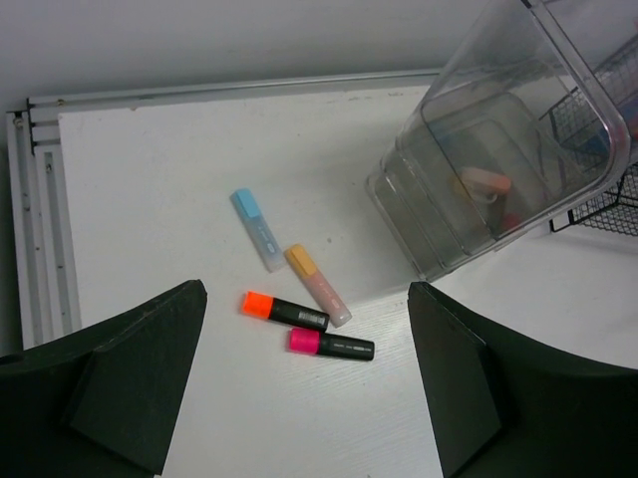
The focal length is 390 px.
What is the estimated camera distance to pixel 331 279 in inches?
19.91

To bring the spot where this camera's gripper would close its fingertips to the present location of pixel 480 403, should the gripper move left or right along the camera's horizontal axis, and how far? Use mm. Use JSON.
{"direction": "right", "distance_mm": 40}

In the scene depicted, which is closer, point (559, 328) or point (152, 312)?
point (152, 312)

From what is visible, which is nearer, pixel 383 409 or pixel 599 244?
pixel 383 409

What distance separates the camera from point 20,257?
464mm

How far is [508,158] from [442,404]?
30.1 centimetres

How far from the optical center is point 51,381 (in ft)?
0.215

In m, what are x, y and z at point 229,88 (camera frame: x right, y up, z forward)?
(-0.140, 0.237, 0.587)

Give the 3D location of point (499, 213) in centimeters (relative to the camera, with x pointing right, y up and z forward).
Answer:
(17.5, 3.0, 38.1)

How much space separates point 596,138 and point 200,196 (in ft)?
1.377

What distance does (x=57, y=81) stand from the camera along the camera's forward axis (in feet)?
1.686

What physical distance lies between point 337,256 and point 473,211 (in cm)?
18.4

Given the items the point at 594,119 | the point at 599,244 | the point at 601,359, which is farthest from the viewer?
the point at 599,244

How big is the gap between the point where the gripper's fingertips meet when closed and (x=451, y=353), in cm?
6.4

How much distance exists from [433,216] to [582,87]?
218 millimetres

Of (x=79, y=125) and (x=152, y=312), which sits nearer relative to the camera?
(x=152, y=312)

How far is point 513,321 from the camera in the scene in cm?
54.9

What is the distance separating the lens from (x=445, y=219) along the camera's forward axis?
1.469 ft

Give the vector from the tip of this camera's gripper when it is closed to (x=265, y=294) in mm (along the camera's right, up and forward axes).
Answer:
(-63, -45, 328)

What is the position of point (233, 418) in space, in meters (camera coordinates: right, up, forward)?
(-0.096, -0.191, 0.422)

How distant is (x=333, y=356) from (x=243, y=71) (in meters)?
0.450

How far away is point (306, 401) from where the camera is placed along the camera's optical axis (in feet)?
1.464

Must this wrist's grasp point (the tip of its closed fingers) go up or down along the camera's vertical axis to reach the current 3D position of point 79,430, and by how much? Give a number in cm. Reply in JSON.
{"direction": "down", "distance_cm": 1.9}

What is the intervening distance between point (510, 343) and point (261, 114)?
0.546 m

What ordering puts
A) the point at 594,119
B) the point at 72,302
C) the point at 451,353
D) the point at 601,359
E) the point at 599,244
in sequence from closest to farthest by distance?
the point at 451,353
the point at 594,119
the point at 72,302
the point at 601,359
the point at 599,244

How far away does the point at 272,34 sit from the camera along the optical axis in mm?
561

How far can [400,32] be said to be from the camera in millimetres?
635
